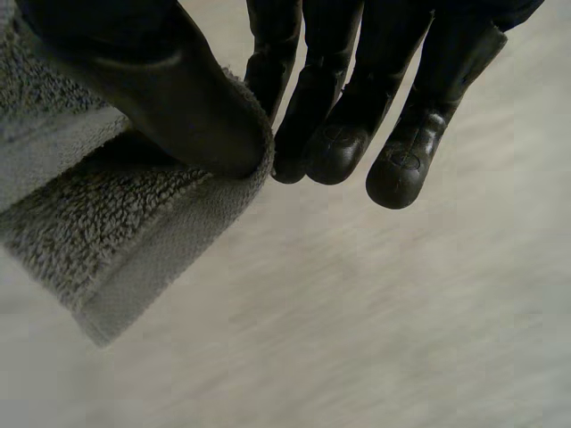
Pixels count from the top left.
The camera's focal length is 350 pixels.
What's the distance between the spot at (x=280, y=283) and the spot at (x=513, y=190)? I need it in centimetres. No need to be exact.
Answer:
46 centimetres
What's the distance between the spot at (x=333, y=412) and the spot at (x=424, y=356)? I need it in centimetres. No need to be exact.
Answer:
16 centimetres
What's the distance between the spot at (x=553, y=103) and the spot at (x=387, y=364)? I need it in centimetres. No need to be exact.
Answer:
60 centimetres
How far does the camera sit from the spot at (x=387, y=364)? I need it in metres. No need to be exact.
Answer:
0.53 metres
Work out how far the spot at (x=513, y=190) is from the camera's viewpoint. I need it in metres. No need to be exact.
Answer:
0.63 metres
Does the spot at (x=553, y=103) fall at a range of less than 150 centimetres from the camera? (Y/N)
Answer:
Y
